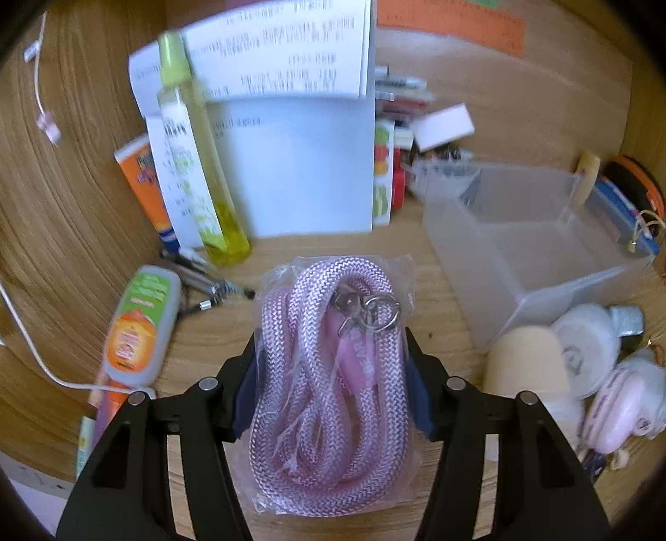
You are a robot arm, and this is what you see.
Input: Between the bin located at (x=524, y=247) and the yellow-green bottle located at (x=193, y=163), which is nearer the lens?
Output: yellow-green bottle
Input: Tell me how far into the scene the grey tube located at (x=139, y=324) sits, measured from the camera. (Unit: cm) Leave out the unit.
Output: 15.9
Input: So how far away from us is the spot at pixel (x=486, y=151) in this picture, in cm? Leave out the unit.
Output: 30.9
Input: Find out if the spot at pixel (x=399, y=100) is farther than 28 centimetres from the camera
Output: no
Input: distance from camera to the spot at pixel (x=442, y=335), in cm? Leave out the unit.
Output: 17.9
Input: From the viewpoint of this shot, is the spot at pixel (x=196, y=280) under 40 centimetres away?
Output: yes
